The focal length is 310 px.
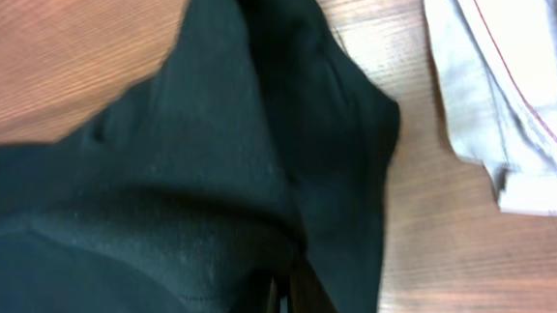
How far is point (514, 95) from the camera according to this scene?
0.159 metres

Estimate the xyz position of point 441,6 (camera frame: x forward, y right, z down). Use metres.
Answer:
(0.181, 0.096, -0.089)

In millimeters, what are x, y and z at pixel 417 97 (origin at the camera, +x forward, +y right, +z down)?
(215, 96, -41)

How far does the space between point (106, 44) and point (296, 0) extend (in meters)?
0.177

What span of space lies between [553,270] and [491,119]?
12.8 cm

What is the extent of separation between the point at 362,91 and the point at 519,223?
141mm

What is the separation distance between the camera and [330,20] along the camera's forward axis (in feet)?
0.728

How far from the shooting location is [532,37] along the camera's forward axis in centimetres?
15.1

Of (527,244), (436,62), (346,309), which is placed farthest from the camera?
(346,309)

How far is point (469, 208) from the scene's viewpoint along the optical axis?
21.8cm

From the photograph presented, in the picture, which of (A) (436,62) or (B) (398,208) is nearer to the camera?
(A) (436,62)

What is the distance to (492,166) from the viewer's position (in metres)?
0.202

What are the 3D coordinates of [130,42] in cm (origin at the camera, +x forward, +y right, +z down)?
(27.2, -12.9, -9.9)

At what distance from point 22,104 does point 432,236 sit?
1.319 ft

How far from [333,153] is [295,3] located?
109 millimetres

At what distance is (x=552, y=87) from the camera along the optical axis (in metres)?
0.149

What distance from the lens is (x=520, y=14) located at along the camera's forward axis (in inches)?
6.00

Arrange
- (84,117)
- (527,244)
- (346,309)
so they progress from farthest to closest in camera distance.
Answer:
1. (84,117)
2. (346,309)
3. (527,244)

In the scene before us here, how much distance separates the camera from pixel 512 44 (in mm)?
157

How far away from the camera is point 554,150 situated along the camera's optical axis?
0.146 meters

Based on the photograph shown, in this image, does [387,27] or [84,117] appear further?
[84,117]

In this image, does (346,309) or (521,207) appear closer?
(521,207)

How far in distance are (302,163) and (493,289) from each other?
16.5 centimetres
